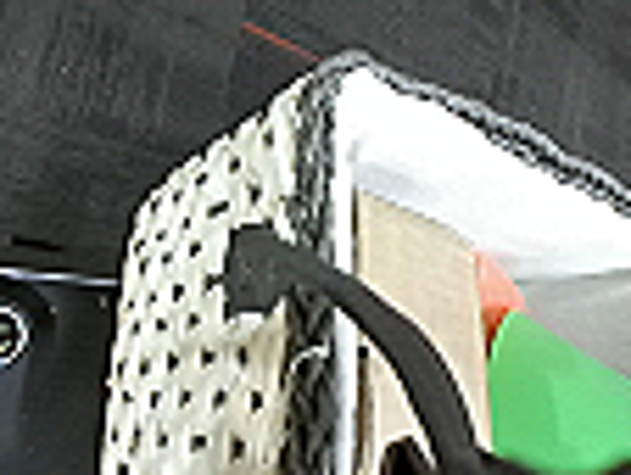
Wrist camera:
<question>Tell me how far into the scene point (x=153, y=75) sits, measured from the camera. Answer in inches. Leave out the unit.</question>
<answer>30.2</answer>
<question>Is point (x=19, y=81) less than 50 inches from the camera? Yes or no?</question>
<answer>Yes</answer>
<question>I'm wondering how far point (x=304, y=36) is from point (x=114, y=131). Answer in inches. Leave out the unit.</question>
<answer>15.0</answer>
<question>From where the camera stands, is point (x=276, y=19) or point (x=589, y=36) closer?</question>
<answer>point (x=276, y=19)</answer>
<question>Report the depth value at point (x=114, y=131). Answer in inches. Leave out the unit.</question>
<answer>29.2</answer>
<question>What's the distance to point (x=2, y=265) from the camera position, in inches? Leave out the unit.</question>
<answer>17.6</answer>
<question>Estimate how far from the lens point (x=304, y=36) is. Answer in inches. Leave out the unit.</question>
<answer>35.8</answer>
